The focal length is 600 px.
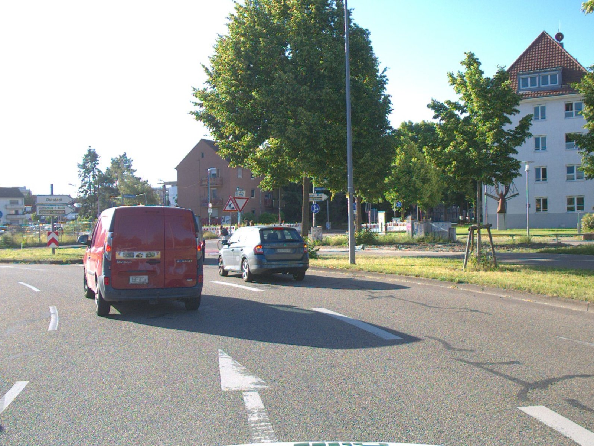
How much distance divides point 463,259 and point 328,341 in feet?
41.4

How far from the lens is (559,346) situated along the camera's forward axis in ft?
23.4

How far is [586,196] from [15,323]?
5312 cm

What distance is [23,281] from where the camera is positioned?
16464 millimetres

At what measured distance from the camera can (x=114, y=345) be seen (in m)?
7.51

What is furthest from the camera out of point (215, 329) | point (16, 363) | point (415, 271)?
point (415, 271)

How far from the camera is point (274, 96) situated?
22.1m

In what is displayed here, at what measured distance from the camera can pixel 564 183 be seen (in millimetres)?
53805

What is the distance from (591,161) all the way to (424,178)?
1990 inches

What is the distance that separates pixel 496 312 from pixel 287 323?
3508mm

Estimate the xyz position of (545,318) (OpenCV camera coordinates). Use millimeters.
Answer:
(3808, 1398, 9123)

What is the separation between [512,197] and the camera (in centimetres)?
5592

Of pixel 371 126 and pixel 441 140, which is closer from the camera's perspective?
pixel 441 140

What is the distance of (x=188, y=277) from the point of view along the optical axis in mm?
9727

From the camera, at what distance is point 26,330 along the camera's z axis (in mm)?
8879

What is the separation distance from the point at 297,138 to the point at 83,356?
1535 cm

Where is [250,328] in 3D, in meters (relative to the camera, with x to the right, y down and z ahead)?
(-0.67, 1.45, 8.63)

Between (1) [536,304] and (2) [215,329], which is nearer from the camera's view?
(2) [215,329]

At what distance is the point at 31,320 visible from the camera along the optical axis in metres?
9.77

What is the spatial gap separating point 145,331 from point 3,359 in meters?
2.01

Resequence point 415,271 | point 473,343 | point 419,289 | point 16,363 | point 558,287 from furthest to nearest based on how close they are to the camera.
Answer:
point 415,271 → point 419,289 → point 558,287 → point 473,343 → point 16,363

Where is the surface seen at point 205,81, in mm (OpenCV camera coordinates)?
(-3771, -5569, 24876)

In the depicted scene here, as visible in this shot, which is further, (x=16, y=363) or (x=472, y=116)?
(x=472, y=116)
